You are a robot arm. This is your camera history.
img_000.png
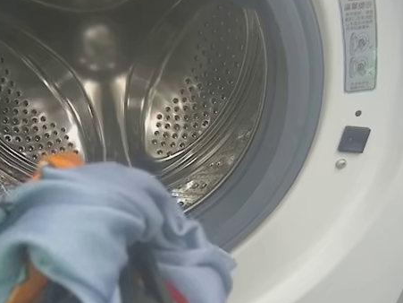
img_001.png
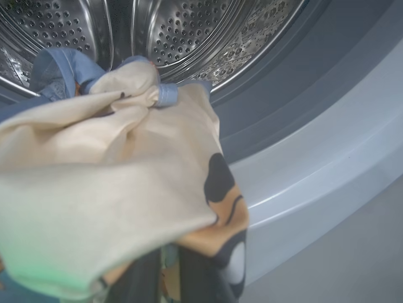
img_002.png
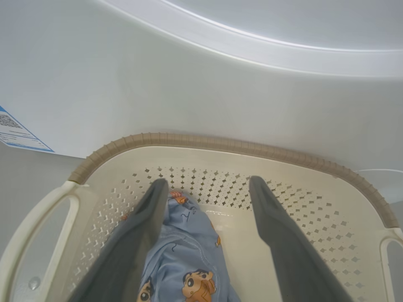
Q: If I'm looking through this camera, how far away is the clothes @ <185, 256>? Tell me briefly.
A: Around 0.218 m.
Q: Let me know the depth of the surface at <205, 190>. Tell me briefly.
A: The camera is 0.266 m from the surface at <205, 190>.
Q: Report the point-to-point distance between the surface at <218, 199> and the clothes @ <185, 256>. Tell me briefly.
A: Best guess: 0.089 m.
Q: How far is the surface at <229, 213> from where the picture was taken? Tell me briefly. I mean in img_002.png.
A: Close to 0.295 m.
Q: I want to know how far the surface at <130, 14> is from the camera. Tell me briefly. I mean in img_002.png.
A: Roughly 0.104 m from the viewpoint.
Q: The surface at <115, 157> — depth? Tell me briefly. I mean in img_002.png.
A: 0.177 m, roughly.
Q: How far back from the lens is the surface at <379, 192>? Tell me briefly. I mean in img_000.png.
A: About 0.400 m from the camera.
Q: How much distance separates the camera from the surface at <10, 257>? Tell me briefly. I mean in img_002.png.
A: It's roughly 0.116 m from the lens.
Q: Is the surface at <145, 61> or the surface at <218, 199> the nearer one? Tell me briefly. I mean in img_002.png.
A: Pretty sure it's the surface at <145, 61>.
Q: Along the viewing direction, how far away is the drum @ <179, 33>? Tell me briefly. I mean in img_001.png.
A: About 0.401 m.
